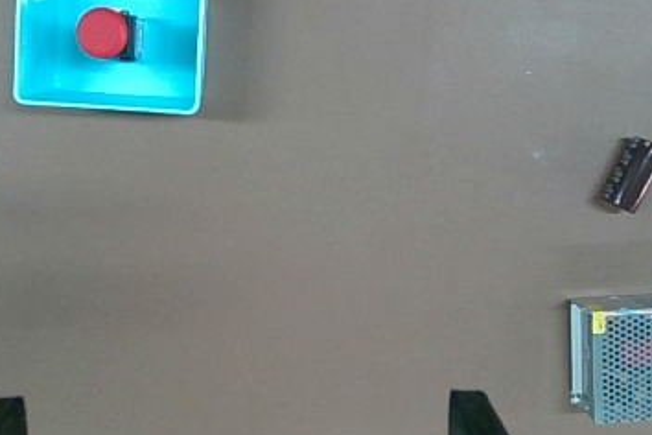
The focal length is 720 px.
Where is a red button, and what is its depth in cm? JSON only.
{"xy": [104, 30], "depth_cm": 53.4}
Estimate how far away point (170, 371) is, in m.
0.63
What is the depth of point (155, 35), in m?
0.61
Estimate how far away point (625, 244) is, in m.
0.62
